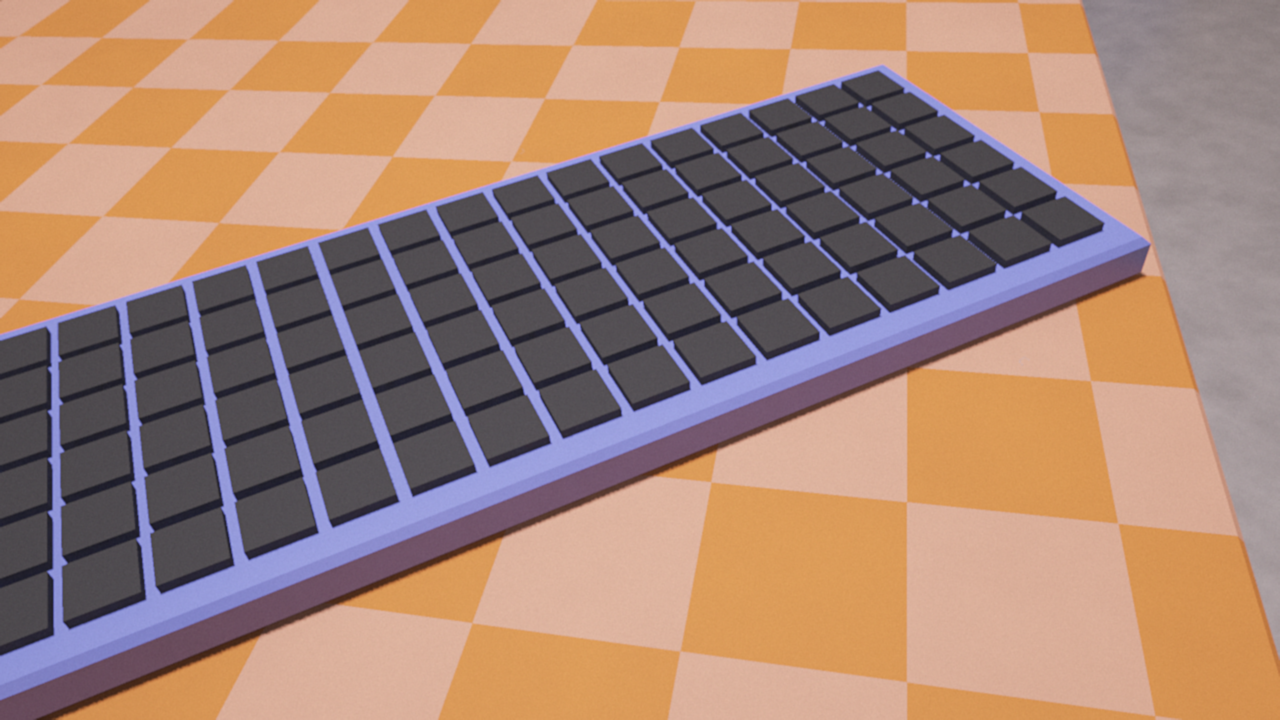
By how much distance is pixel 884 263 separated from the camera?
27.4 cm

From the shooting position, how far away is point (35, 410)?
0.849ft

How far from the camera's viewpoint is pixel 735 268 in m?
0.278

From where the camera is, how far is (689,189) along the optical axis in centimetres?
31.4

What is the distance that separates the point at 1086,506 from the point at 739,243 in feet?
0.391

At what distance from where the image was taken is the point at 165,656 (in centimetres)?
21.3

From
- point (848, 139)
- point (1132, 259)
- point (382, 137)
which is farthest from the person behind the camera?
point (382, 137)

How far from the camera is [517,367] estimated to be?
25.9cm

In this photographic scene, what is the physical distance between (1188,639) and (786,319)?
0.383ft

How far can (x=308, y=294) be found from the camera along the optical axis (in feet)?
0.932

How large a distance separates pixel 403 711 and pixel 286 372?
10.3 cm

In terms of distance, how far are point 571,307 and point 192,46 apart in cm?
29.8

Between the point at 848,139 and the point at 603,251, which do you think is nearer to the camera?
the point at 603,251

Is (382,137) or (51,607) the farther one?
(382,137)

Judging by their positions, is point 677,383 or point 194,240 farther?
point 194,240

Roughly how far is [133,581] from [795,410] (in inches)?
6.33

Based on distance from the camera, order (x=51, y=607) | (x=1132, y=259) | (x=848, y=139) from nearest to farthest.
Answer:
1. (x=51, y=607)
2. (x=1132, y=259)
3. (x=848, y=139)

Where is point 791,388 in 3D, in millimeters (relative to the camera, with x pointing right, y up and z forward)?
(39, -7, 249)

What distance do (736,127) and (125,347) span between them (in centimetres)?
20.2

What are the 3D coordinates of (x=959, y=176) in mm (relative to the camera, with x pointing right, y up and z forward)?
(99, 57, 303)

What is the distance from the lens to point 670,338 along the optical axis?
26.1cm

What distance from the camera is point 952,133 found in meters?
0.321

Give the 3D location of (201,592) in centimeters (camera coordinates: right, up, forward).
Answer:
(-9.6, -5.1, 21.4)
